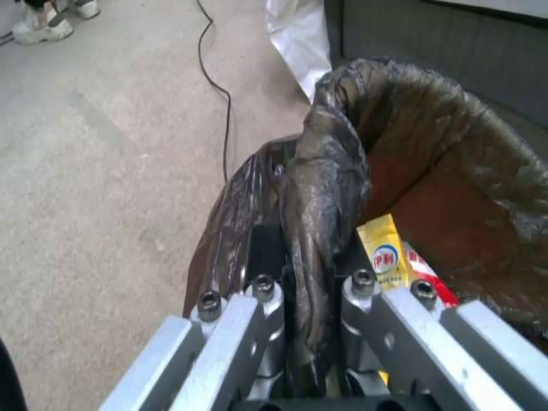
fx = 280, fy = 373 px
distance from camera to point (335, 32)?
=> Approx. 0.870 metres
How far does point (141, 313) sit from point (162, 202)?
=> Approx. 0.227 metres
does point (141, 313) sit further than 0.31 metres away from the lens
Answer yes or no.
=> Yes
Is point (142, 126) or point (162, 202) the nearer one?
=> Point (162, 202)
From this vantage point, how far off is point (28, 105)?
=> Approx. 1.006 metres
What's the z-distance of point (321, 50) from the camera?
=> Approx. 0.802 metres
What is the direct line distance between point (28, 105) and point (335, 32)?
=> Approx. 1.112 metres
